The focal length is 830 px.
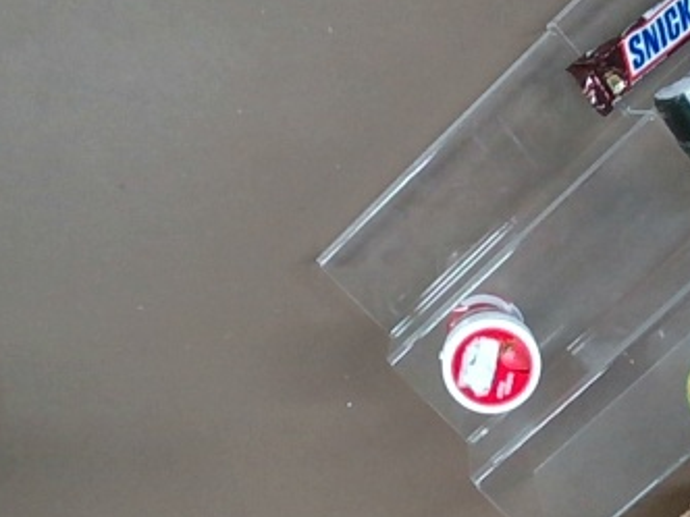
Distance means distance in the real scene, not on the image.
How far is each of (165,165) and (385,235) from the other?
162 mm

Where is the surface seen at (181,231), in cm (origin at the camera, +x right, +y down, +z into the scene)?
(-11.5, -1.8, 61.7)

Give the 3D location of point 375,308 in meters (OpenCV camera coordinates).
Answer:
(0.022, 0.037, 0.607)

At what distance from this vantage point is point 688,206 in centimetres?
56.9

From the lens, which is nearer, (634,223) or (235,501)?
(634,223)

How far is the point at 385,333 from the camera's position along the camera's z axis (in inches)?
24.01

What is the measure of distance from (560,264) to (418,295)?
0.345 feet

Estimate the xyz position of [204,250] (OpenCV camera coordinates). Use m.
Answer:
(-0.100, -0.005, 0.618)

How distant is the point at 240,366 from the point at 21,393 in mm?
165

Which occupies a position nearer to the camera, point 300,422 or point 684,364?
point 684,364

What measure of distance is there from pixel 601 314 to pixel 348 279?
0.19 metres

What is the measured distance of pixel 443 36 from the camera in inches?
22.55

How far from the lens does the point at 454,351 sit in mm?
405

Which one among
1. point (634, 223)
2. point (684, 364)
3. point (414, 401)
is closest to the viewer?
point (684, 364)

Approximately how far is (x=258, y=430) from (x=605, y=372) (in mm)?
264

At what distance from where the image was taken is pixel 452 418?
598mm

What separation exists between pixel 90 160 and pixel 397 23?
236mm

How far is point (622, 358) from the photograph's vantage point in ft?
1.81

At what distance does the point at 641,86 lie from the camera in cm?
51.5

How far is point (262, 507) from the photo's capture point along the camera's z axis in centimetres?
64.5

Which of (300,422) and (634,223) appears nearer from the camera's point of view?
(634,223)

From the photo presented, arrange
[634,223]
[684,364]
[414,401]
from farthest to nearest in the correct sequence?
[414,401] > [634,223] > [684,364]

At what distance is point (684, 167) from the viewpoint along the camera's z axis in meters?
0.56
